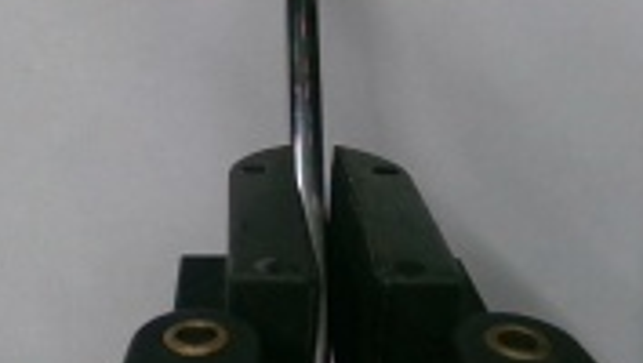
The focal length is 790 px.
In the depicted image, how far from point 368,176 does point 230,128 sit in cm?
5.2

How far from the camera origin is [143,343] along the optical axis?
6.7 centimetres

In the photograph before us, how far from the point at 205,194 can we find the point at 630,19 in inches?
3.25

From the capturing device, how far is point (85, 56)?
14.4 centimetres

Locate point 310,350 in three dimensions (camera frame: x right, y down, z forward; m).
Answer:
(-0.001, 0.016, 0.075)

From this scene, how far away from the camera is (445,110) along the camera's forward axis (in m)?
0.140

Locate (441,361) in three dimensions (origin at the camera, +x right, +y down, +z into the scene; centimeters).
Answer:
(1.1, 1.6, 7.3)

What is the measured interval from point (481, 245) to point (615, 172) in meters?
0.026

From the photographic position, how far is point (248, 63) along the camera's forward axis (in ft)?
0.471

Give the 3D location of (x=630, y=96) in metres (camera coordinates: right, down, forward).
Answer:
(0.053, -0.015, 0.142)

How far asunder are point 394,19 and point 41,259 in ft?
0.250

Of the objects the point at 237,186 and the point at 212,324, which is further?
the point at 237,186

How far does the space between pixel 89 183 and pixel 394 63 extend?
58mm

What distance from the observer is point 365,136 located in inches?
5.46

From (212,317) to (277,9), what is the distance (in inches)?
3.51

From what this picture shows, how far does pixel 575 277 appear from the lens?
0.427ft

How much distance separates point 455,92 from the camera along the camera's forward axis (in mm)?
142

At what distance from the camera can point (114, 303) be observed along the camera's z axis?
12.7cm

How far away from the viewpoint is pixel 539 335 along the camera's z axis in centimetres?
7.2
